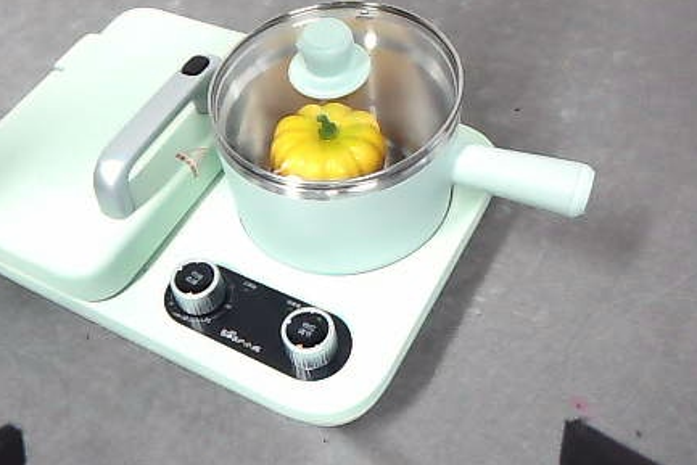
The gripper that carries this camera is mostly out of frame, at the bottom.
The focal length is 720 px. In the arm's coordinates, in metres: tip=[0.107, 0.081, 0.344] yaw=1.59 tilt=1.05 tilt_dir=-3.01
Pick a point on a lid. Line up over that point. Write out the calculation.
Lid: at (366, 57)
Where the gripper would land: below the picture
Offset right in the picture ≈ 0.015 m
Offset up in the picture ≈ 0.315 m
Picture right, in the arm's axes = (cos(yaw), sin(yaw)) = (cos(1.59), sin(1.59)) = (-0.019, 1.000)
Picture up, in the arm's axes = (-sin(yaw), cos(yaw)) = (-1.000, -0.019)
Move = offset right × picture right + offset up × picture up = 0.015 × (-0.019, 1.000) + 0.315 × (-1.000, -0.019) = (-0.315, 0.009) m
Goal = tip + move = (0.107, 0.081) + (-0.315, 0.009) = (-0.208, 0.090) m
Length of the move = √((-0.315)² + 0.009²) = 0.315 m
Lined up before moving (within 0.02 m)? 0.315 ≥ 0.02, so no
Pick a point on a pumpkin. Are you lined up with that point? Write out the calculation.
Pumpkin: at (330, 142)
Where the gripper would land: below the picture
Offset right in the picture ≈ -0.015 m
Offset up in the picture ≈ 0.312 m
Picture right, in the arm's axes = (cos(yaw), sin(yaw)) = (cos(1.59), sin(1.59)) = (-0.019, 1.000)
Picture up, in the arm's axes = (-sin(yaw), cos(yaw)) = (-1.000, -0.019)
Move = offset right × picture right + offset up × picture up = -0.015 × (-0.019, 1.000) + 0.312 × (-1.000, -0.019) = (-0.312, -0.021) m
Goal = tip + move = (0.107, 0.081) + (-0.312, -0.021) = (-0.205, 0.060) m
Length of the move = √((-0.312)² + (-0.021)²) = 0.313 m
Lined up (within 0.02 m)? 0.313 ≥ 0.02, so no
